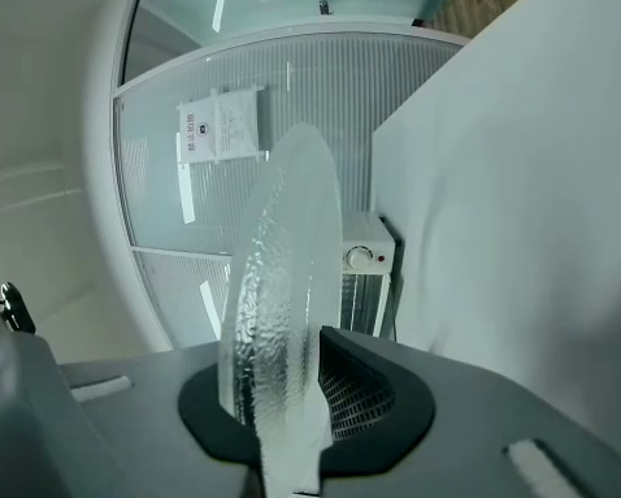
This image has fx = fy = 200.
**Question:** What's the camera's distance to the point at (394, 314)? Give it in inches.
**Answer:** Approx. 16.8 in

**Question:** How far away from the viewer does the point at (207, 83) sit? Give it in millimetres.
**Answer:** Approx. 702 mm

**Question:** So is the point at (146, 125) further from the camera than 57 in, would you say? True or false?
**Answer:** False

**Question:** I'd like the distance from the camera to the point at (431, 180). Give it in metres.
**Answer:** Approx. 0.245 m

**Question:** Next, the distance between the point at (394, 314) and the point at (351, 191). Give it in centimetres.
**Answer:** Approx. 56.6 cm

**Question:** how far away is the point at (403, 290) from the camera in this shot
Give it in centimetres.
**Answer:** Approx. 37.4 cm

